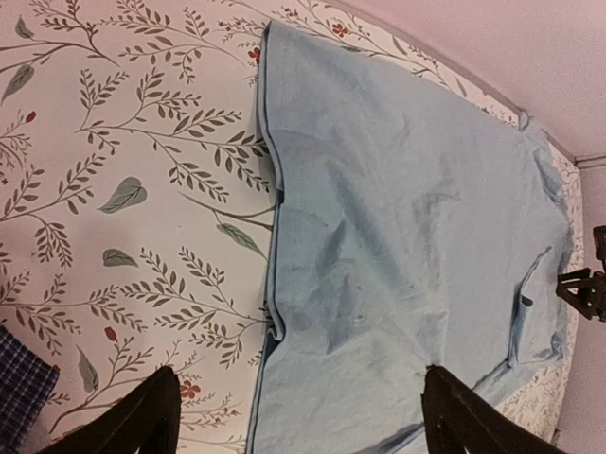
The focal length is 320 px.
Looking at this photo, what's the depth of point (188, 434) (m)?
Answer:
0.185 metres.
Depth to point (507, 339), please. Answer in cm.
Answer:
About 36.7 centimetres from the camera.
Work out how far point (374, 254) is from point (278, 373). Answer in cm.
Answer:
Looks like 12.2 centimetres.
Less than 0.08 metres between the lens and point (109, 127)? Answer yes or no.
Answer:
No.
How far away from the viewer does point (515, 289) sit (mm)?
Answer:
Roughly 378 millimetres from the viewpoint.
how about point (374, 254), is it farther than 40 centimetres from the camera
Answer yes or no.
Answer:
No.
